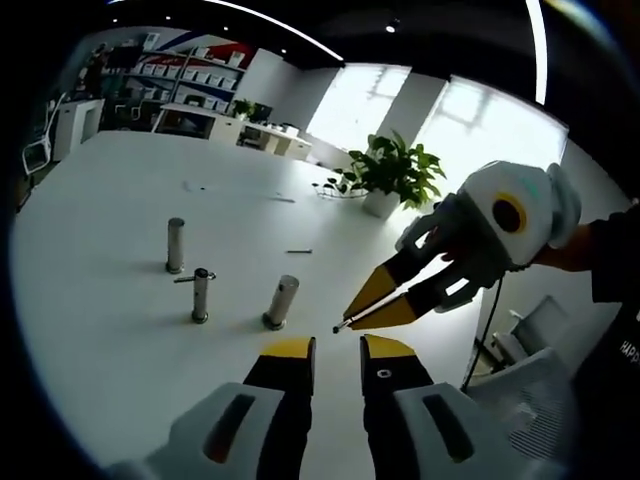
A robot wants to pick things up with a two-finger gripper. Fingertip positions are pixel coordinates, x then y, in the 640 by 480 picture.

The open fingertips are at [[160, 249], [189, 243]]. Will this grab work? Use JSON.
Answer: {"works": true}

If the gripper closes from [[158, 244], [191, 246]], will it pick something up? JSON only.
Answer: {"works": true}

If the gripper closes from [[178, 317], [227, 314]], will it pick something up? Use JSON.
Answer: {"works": false, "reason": "slips"}

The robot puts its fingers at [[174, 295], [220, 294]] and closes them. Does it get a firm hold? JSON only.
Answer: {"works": true}

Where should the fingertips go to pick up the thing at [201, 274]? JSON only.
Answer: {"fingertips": [[170, 300], [226, 291]]}

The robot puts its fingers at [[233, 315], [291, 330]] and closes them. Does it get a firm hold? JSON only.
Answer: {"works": false, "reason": "misses"}

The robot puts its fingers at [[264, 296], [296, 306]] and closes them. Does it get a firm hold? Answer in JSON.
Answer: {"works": true}

